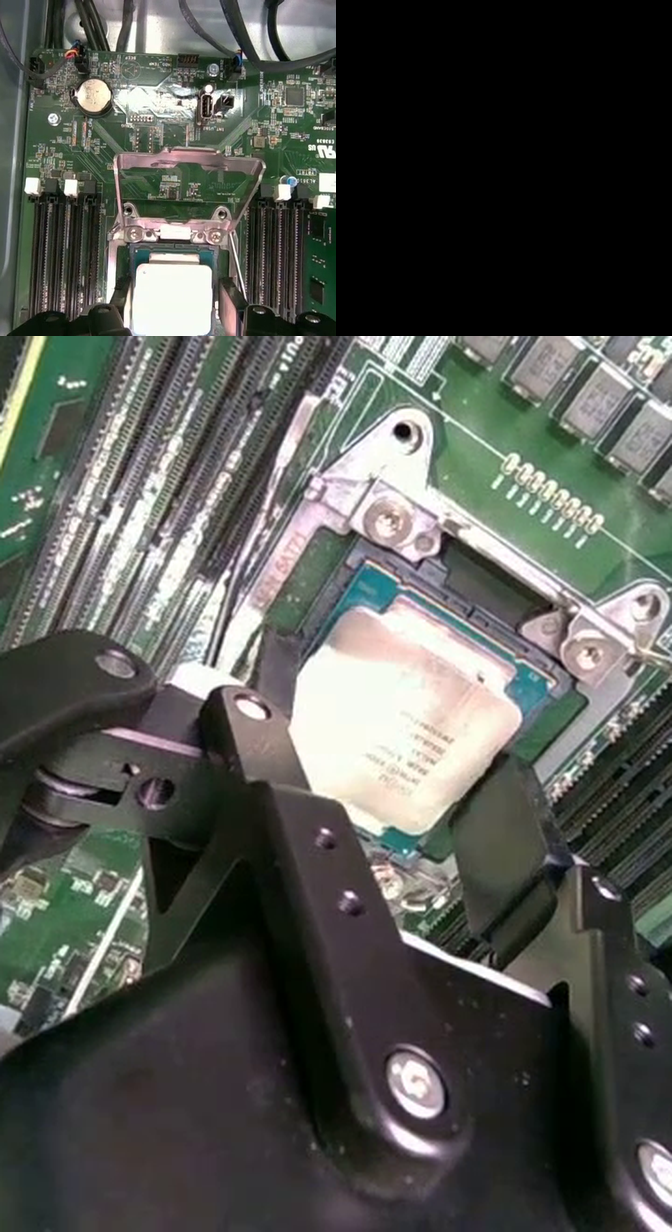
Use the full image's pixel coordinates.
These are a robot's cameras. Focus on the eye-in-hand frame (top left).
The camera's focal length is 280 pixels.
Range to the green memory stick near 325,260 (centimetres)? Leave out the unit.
14.6
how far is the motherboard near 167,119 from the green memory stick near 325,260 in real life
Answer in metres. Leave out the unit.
0.116
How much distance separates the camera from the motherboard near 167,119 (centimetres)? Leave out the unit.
16.9
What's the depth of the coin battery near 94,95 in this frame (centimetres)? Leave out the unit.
16.1
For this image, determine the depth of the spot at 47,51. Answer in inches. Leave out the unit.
6.6
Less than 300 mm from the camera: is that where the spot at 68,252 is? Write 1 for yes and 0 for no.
1
